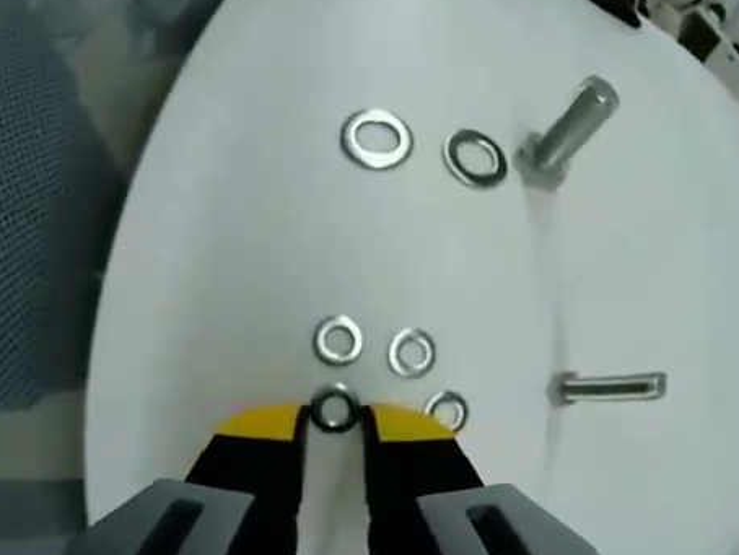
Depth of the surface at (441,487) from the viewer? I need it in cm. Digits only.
7

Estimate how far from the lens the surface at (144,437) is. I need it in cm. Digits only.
11

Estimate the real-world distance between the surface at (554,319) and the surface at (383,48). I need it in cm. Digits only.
18

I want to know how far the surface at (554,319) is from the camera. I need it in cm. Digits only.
14

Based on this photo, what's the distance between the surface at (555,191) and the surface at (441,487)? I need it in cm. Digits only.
16

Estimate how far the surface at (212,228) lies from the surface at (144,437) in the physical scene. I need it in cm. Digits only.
10

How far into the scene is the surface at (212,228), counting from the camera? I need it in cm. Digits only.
13

